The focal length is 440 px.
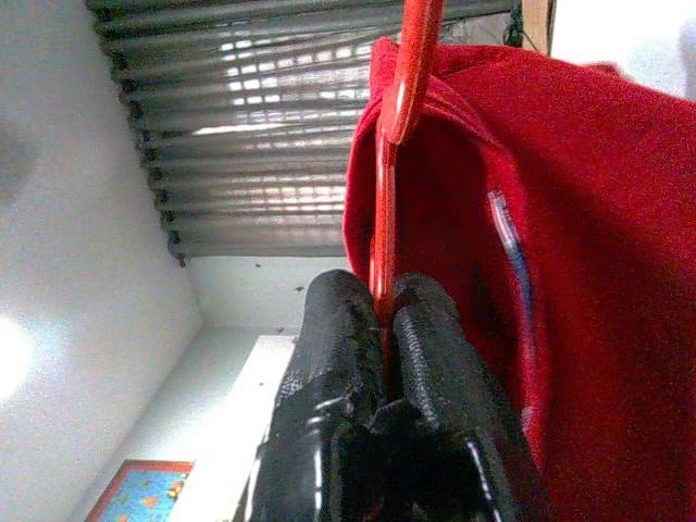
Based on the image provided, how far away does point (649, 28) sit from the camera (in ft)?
0.939

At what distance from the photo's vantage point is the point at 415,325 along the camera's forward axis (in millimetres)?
71

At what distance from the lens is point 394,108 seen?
0.083m

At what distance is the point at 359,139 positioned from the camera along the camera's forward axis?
114 millimetres

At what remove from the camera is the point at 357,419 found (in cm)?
5.7

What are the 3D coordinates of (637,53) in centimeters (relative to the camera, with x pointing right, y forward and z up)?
(20.2, 30.5, 14.1)

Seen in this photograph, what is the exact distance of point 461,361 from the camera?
6.5 centimetres

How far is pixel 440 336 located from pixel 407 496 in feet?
0.076

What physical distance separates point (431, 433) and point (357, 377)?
12mm

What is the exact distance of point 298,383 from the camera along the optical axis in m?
0.062

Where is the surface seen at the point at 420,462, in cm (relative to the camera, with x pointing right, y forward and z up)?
(1.0, 5.8, -2.8)

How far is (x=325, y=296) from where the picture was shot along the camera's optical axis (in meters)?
0.078

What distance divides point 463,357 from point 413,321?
1.0cm

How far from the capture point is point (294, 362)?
6.7 cm

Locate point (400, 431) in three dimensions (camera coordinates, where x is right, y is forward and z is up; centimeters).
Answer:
(0.7, 5.9, -2.4)
